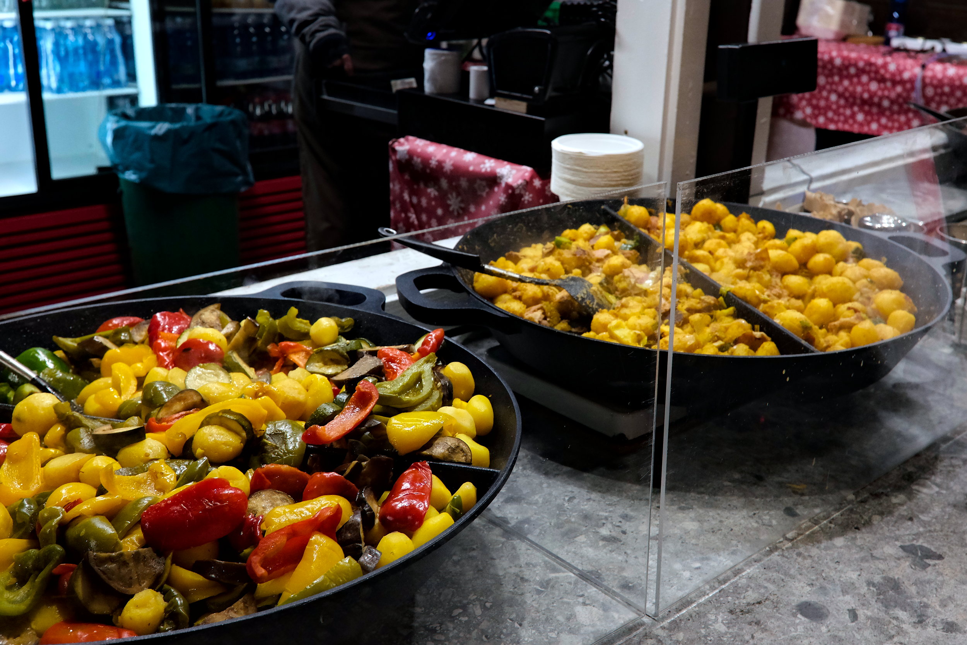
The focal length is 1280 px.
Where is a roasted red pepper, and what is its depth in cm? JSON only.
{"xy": [194, 515], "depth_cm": 127.0}
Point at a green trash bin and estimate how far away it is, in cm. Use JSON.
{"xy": [180, 185], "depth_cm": 392.9}
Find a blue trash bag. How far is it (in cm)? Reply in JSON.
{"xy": [179, 147], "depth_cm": 386.6}
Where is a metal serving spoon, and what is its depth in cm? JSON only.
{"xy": [475, 263], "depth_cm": 175.6}
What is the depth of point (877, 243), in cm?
171.7
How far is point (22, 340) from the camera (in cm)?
162.7
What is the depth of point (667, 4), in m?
2.566
